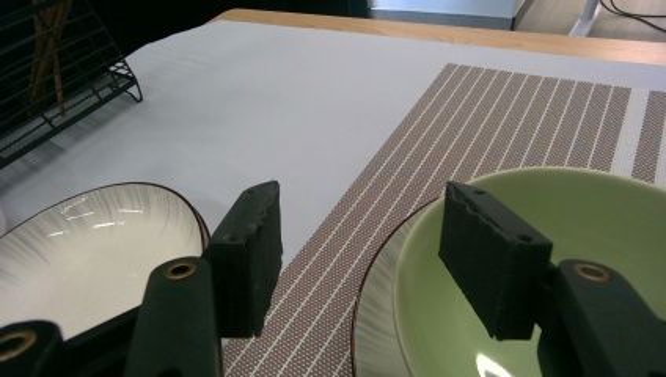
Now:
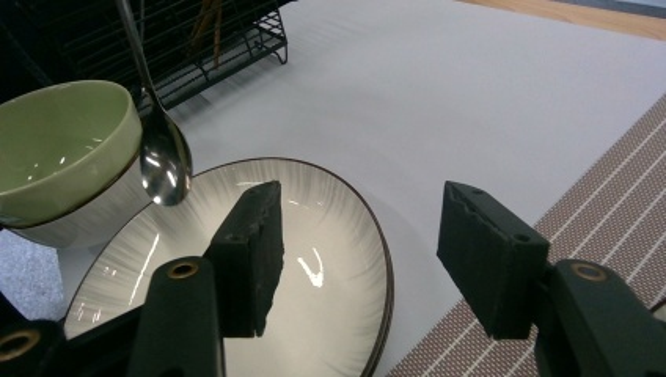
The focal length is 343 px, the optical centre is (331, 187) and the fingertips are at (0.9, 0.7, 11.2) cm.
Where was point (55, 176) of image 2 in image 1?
out of view
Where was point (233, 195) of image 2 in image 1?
[78, 226]
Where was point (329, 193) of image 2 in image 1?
[165, 207]
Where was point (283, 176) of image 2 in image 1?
[124, 199]
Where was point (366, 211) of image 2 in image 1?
[194, 218]
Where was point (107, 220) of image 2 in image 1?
out of view
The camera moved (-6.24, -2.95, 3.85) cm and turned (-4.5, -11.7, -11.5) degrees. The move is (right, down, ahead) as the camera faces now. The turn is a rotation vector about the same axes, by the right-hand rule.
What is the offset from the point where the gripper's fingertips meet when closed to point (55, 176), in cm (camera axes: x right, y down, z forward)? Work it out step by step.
Match in image 1: out of view, so can't triangulate
Depth ≈ 19.2 cm
Right of the camera ≈ -15.7 cm
Down from the camera ≈ -0.6 cm
Offset = (right, down, depth) − fingertips = (-15.7, -0.6, 19.2) − (0.9, 0.7, 11.2) = (-16.6, -1.3, 8.0) cm
Between the fingers? no
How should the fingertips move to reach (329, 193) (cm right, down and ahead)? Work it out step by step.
Match in image 1: (165, 207)
Lens distortion: small
With the camera's turn undone = (165, 207) rotated by (4.5, 11.7, 11.5) degrees = (246, 155)
Disparity in x = 246 − 329 = -83 px
Pixels from centre = 246 − 331 = -85 px
Depth = (focal length × move right − pixels from centre × move ahead) / disparity = (343 × (-6.24) − (-85) × 3.85) / (-83) = (-2140.32 − (-327.25)) / (-83) = -1813.07 / (-83) = 21.8 cm
Right of the camera = (x − centre x) × depth / focal length = (329 − 331) × 21.8 / 343 = -0.1 cm
Down from the camera = (y − centre y) × depth / focal length = (193 − 187) × 21.8 / 343 = 0.4 cm
Offset = (right, down, depth) − fingertips = (-0.1, 0.4, 21.8) − (0.9, 0.7, 11.2) = (-1.0, -0.3, 10.6) cm
Between the fingers? no
